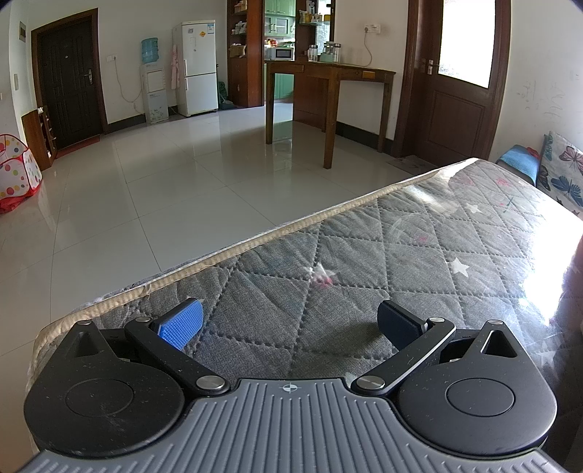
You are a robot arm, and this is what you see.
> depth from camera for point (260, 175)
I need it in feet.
approximately 6.0 feet
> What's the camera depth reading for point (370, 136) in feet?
approximately 7.9 feet
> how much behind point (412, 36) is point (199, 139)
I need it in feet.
approximately 2.9 feet
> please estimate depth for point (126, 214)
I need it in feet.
approximately 4.7 feet
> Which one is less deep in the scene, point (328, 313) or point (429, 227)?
point (328, 313)
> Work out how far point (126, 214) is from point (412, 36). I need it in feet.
approximately 8.1 feet
